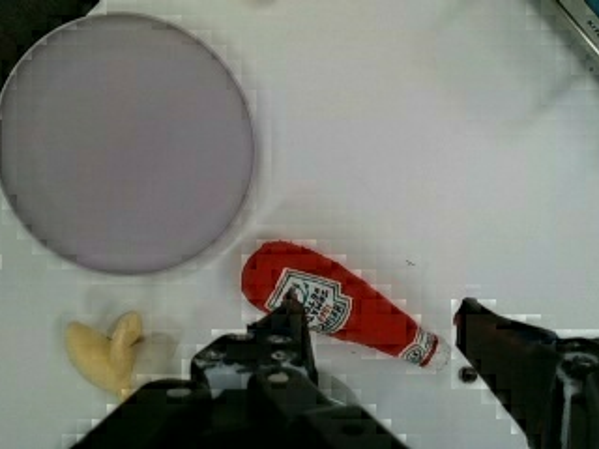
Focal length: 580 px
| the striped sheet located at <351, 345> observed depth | not in this picture |
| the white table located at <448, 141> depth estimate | 0.566 metres |
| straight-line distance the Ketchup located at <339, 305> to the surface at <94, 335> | 0.231 metres |
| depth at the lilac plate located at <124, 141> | 0.534 metres |
